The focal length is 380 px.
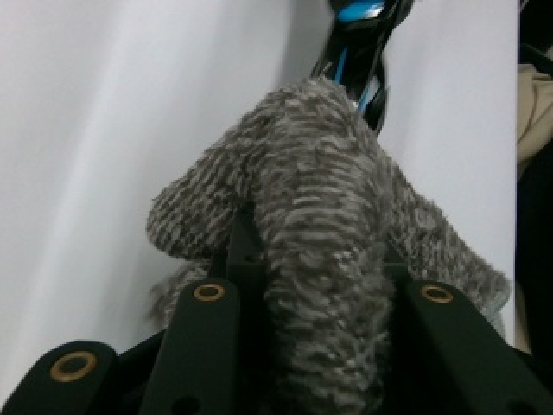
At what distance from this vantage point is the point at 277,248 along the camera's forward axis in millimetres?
75

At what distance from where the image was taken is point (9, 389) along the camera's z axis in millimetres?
165

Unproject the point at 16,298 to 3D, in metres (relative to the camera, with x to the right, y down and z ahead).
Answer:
(-0.124, 0.043, 0.173)

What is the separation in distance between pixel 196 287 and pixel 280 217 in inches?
0.87

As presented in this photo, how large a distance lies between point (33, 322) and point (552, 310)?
31.5 cm

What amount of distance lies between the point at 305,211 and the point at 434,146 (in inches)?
6.21

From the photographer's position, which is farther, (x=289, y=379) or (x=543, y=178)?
(x=543, y=178)

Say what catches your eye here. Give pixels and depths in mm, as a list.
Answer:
- fluffy knitted cloth (315,215): 73 mm

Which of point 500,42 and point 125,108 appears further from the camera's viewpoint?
point 500,42

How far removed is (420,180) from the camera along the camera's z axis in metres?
0.201

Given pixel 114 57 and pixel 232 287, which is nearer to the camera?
pixel 232 287

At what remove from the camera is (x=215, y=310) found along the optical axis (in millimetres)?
66

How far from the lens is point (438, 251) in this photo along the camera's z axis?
101 millimetres

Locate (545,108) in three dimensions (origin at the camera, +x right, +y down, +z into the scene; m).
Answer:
(0.235, -0.087, 0.332)

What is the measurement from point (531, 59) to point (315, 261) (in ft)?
1.638

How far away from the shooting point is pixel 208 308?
6.7 centimetres

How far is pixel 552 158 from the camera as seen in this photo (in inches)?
11.70

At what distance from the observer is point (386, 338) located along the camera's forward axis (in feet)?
0.229
